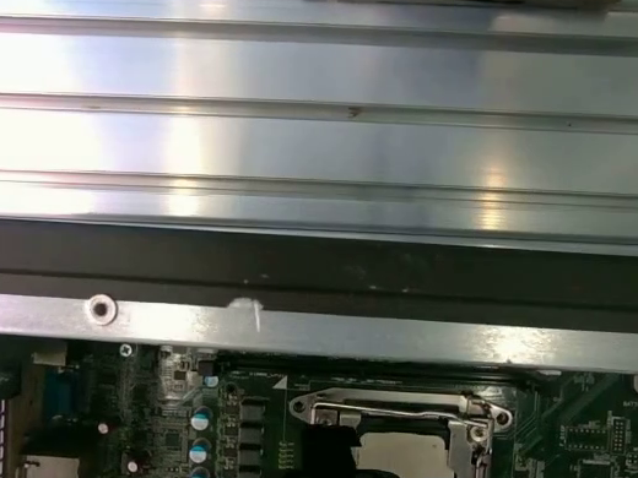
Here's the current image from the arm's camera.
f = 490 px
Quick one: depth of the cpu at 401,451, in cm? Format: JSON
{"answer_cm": 21.9}
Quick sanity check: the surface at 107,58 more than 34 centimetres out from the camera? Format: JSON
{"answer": false}
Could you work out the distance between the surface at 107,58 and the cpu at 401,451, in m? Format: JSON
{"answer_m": 0.239}
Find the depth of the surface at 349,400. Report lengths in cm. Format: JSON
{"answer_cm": 22.5}
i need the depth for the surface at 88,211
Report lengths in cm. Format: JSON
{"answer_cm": 24.8}
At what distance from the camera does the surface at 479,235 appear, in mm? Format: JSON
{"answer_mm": 259}
